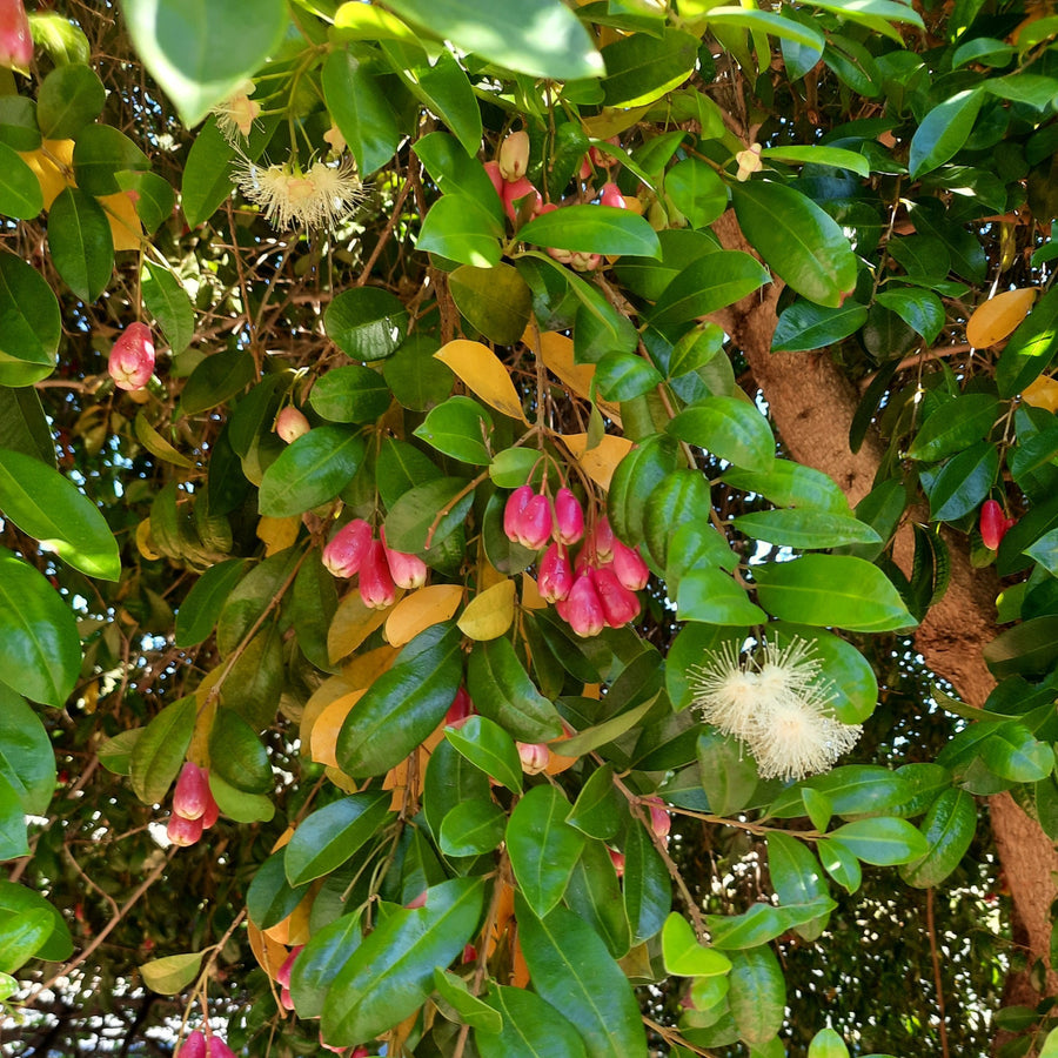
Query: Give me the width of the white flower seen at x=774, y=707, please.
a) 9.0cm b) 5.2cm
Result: b) 5.2cm
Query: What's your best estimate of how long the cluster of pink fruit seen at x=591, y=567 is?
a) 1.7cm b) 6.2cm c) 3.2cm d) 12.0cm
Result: b) 6.2cm
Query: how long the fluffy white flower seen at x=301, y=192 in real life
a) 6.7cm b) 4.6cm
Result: b) 4.6cm
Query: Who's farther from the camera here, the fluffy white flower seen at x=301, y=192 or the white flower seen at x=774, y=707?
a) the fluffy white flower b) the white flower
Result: a) the fluffy white flower
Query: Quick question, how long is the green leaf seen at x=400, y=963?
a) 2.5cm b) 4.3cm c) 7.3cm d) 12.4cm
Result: c) 7.3cm
